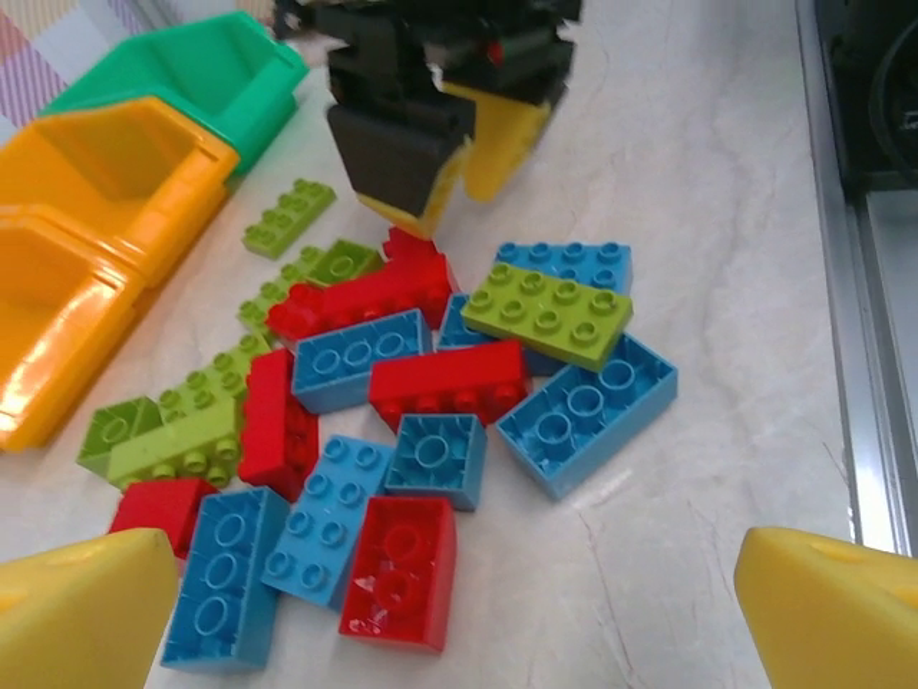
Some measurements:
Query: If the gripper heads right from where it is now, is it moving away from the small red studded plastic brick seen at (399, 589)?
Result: Yes
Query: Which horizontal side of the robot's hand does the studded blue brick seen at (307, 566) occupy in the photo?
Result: left
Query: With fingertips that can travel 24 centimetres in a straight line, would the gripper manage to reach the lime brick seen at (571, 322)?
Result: Yes
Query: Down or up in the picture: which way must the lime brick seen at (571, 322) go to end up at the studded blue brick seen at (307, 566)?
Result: down
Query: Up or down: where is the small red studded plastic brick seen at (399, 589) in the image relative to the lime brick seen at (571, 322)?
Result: down
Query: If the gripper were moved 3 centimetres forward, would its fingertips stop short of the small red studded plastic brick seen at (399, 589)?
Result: Yes
